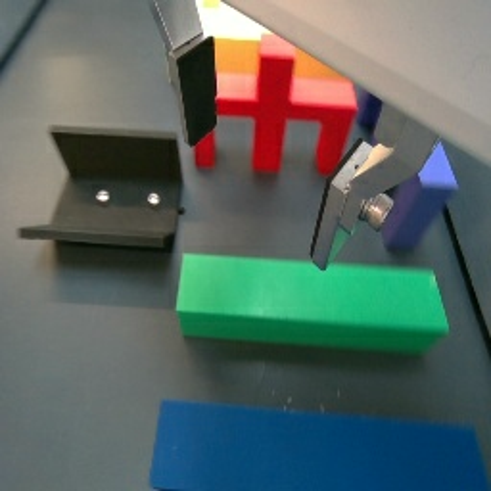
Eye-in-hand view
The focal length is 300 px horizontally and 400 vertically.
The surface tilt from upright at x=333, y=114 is 0°.
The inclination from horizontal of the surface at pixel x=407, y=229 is 89°.
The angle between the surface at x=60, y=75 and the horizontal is 0°.
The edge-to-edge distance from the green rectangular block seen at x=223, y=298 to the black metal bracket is 2 cm.
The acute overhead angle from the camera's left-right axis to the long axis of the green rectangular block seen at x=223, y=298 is 2°.
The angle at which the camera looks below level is 56°.
